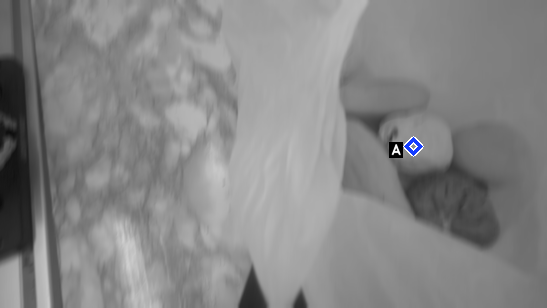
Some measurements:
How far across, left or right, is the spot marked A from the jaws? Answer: 14.6 centimeters to the right
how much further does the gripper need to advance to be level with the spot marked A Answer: 12.6 centimeters
